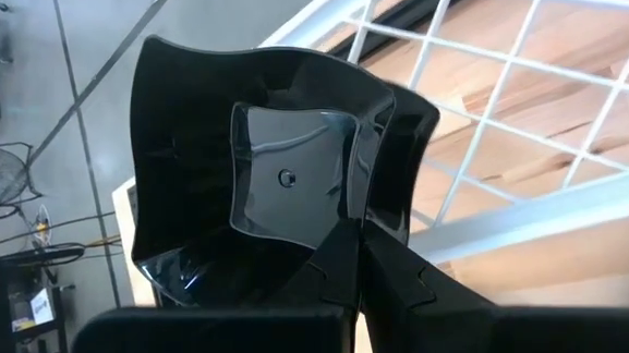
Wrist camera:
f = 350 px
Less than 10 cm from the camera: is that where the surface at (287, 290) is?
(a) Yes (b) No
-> a
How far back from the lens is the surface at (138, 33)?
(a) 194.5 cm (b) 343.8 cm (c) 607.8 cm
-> a
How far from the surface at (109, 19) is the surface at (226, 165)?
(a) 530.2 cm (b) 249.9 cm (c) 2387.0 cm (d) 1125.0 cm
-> b
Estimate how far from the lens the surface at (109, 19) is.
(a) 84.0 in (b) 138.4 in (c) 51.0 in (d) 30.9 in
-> a
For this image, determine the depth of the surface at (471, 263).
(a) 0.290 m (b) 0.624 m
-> a
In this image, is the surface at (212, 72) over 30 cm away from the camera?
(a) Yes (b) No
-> b
